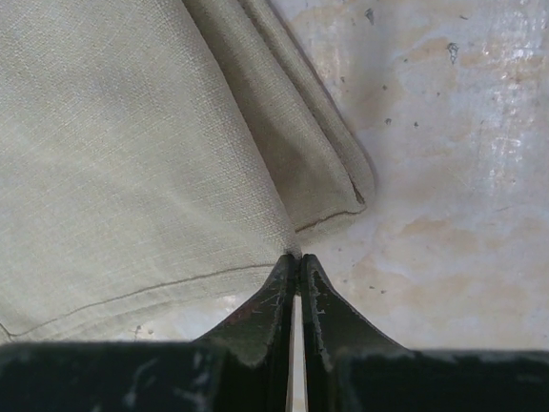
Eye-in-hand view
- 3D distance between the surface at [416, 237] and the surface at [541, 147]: 0.059 m
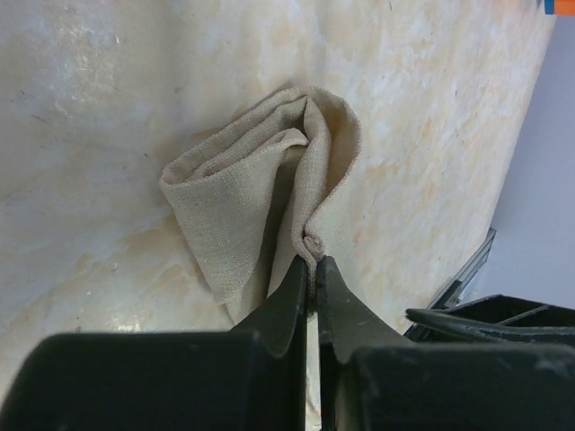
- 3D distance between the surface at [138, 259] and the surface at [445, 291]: 0.549 m
